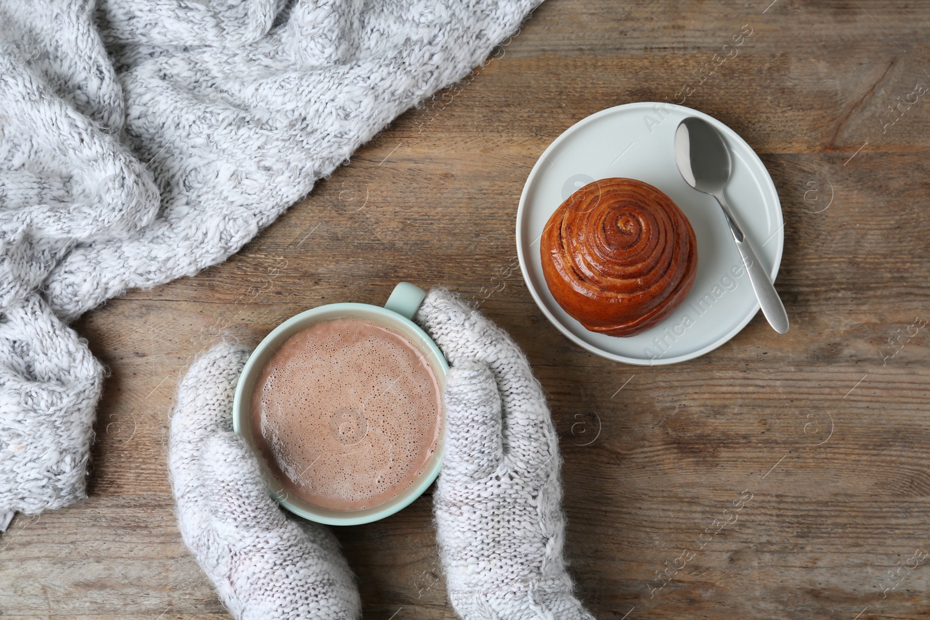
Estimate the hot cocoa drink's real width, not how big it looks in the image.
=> 11 cm
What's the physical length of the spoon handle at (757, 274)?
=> 9 cm
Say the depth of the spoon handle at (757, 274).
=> 41 cm
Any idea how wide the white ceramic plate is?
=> 16 cm
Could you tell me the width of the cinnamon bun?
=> 8 cm
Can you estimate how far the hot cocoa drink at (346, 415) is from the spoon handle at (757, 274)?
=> 25 cm
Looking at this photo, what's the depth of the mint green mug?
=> 39 cm
